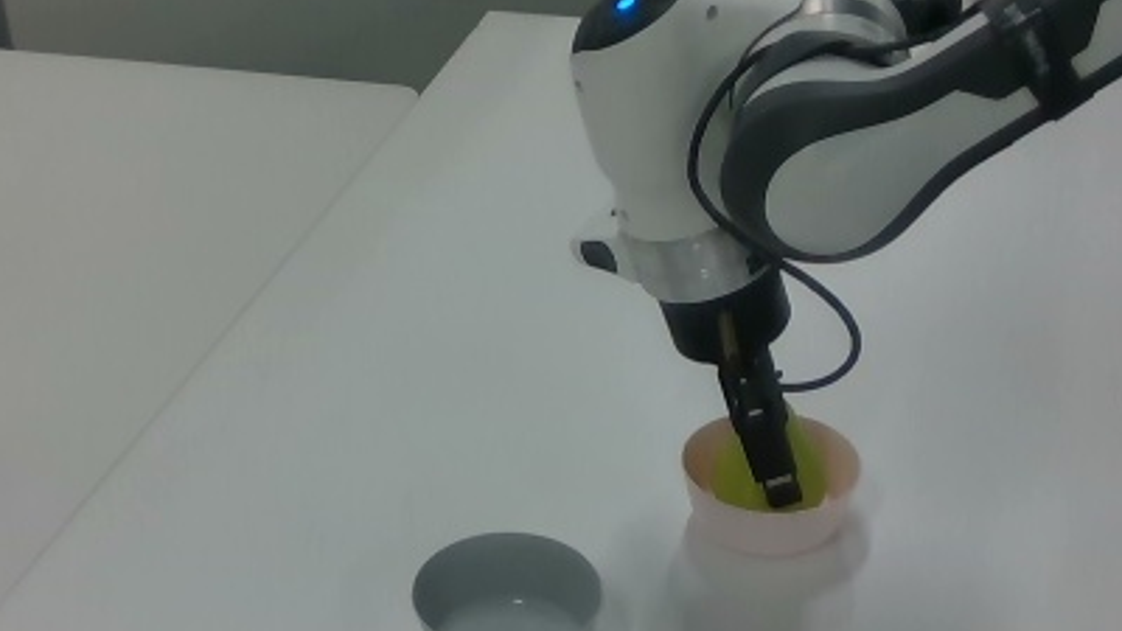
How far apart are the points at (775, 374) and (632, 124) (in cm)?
21.2
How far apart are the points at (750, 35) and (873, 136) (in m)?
0.118
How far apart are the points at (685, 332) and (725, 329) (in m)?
0.025
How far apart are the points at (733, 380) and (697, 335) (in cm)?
3.9
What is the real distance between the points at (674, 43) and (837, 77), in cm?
9.6
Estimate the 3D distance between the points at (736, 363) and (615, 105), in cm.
19.2
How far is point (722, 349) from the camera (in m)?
1.027
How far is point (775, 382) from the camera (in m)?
1.059
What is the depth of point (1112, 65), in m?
0.803
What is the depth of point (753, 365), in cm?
103.3
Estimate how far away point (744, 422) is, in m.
1.025
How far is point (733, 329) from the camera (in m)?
1.016
